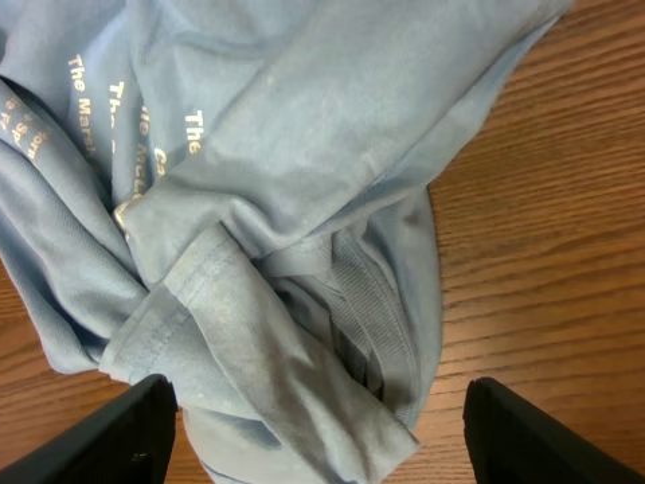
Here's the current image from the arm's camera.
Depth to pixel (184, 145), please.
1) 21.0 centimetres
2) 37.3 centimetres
1
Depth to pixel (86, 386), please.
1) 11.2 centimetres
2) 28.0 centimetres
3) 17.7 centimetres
2
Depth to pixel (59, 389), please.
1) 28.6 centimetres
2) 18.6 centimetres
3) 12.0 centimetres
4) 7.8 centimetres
1
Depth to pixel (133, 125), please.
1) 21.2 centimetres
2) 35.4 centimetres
1
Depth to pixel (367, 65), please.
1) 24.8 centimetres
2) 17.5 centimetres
2
